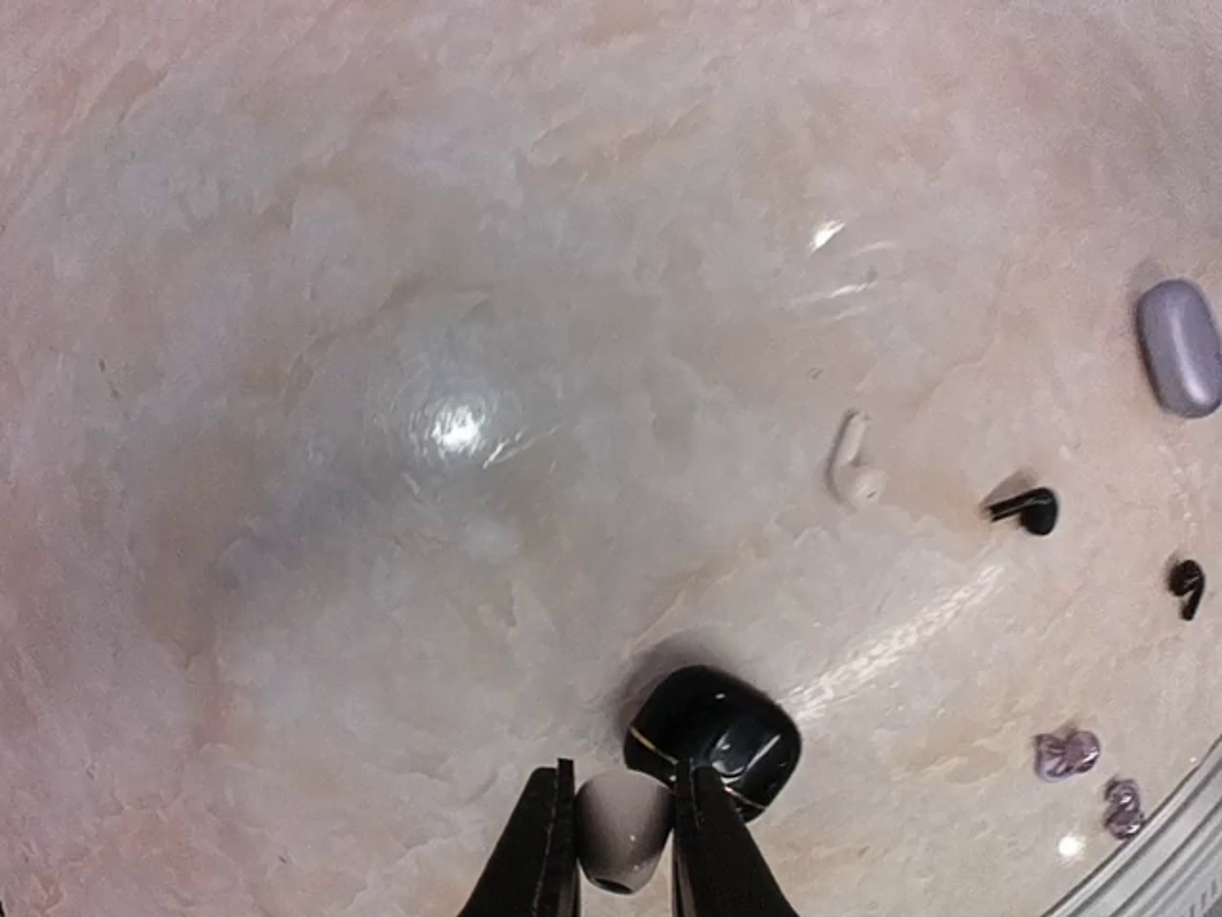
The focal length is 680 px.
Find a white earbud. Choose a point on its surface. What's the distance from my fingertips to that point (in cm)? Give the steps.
Where the fingertips would meet: at (621, 793), depth: about 9.4 cm
White earbud: at (860, 482), depth: about 20.4 cm
Forward = object depth - fingertip depth = 20.4 - 9.4 = 11.0 cm
Right of the fingertips: about 7.7 cm
Down from the fingertips: about -4.4 cm
Straight-line distance = sqrt(forward^2 + right^2 + down^2) = sqrt(11.0^2 + 7.7^2 + (-4.4)^2) = 14.1 cm
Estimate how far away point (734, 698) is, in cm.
17.9
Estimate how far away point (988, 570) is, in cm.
20.9
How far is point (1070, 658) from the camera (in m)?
0.213
